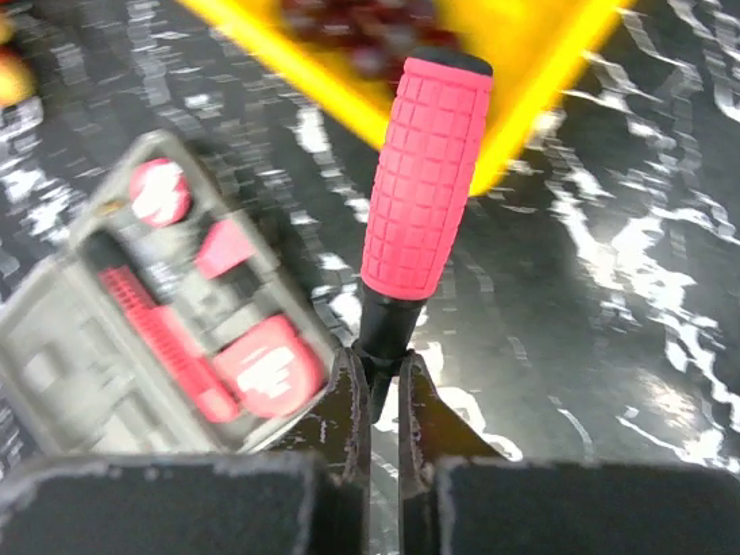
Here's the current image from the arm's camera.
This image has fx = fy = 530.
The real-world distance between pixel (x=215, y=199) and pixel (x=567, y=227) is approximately 211mm.
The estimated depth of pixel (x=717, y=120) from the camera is 254mm.
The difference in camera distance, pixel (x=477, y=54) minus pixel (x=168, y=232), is -70mm.
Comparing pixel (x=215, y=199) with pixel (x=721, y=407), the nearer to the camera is pixel (x=721, y=407).
